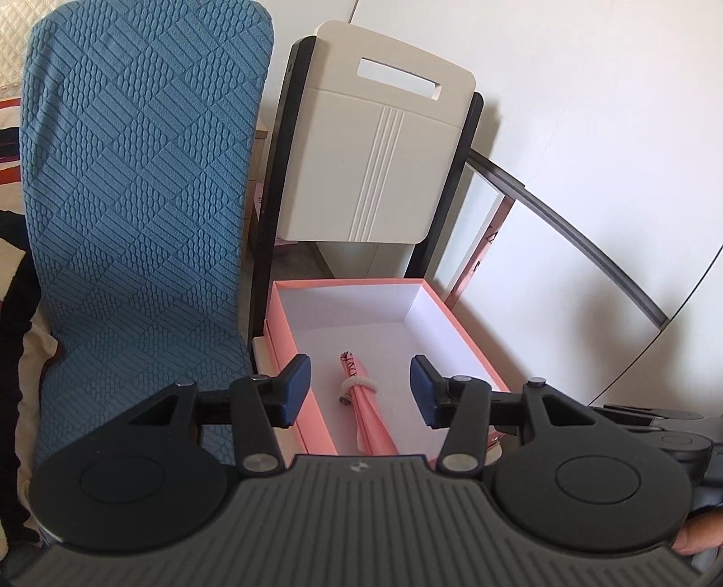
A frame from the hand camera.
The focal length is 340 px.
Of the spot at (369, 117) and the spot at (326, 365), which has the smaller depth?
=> spot at (369, 117)
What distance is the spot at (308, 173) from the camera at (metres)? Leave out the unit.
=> 0.488
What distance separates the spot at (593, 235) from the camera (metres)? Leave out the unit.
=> 0.483
